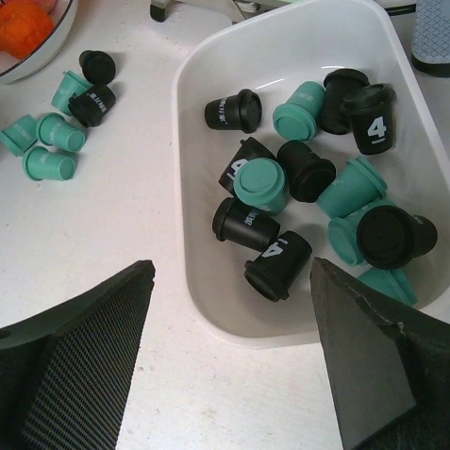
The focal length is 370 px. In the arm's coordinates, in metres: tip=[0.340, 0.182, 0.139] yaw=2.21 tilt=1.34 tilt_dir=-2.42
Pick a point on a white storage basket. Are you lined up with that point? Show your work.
White storage basket: pixel (187, 186)
Spot straight below the gripper: (285, 325)
Gap right in the image ≈ -0.050 m
Gap up in the image ≈ 0.088 m
Image right, in the arm's axes = (cos(yaw), sin(yaw)) = (cos(2.21), sin(2.21)) = (-0.597, 0.803)
Image up, in the arm's axes = (-sin(yaw), cos(yaw)) = (-0.803, -0.597)
Move = gap right × image right + gap up × image up = -0.050 × (-0.597, 0.803) + 0.088 × (-0.803, -0.597) = (-0.041, -0.093) m
Target = tip + move = (0.340, 0.182) + (-0.041, -0.093) = (0.299, 0.089) m
Length of the move = √((-0.041)² + (-0.093)²) = 0.102 m
Lined up (within 0.02 m)? 0.102 ≥ 0.02, so no
